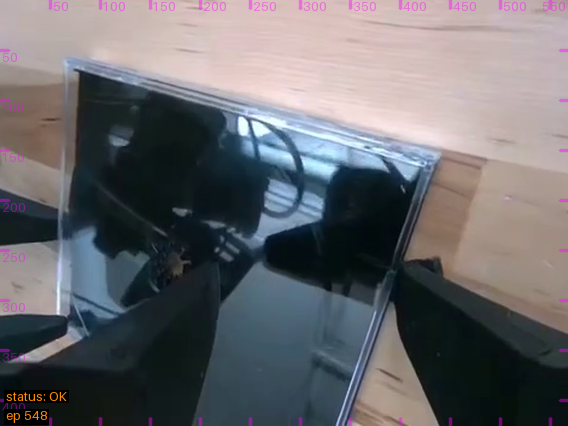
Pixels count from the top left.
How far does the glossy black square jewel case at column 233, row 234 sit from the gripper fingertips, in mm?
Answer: 30
